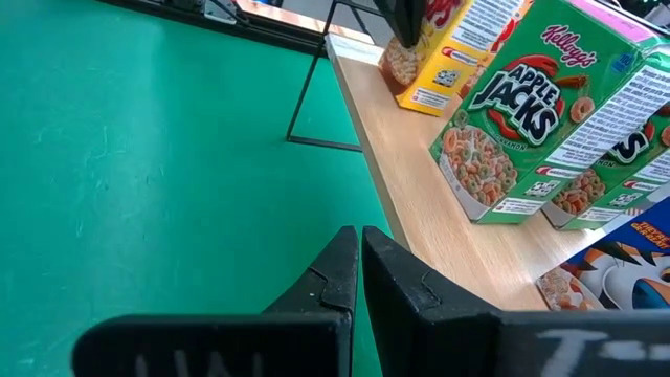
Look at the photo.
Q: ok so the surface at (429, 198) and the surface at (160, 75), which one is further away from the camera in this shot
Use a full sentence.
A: Of the two, the surface at (429, 198) and the surface at (160, 75), the farther is the surface at (160, 75).
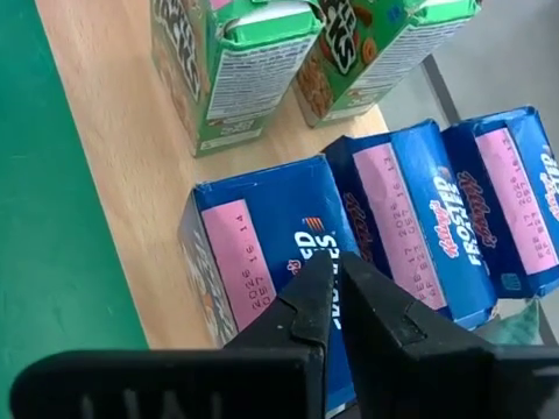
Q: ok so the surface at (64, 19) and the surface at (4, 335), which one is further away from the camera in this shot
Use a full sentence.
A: Of the two, the surface at (64, 19) and the surface at (4, 335), the farther is the surface at (4, 335).
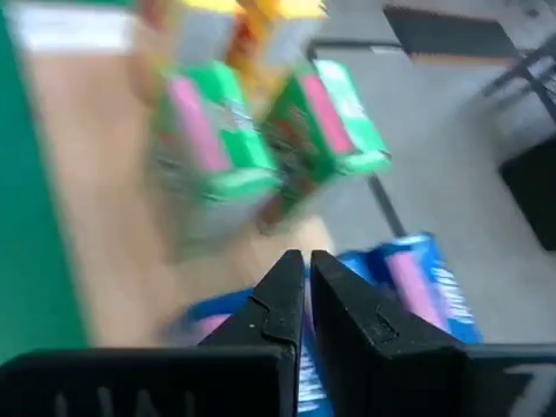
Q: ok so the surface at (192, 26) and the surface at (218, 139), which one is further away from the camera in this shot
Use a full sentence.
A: Of the two, the surface at (192, 26) and the surface at (218, 139), the farther is the surface at (192, 26).
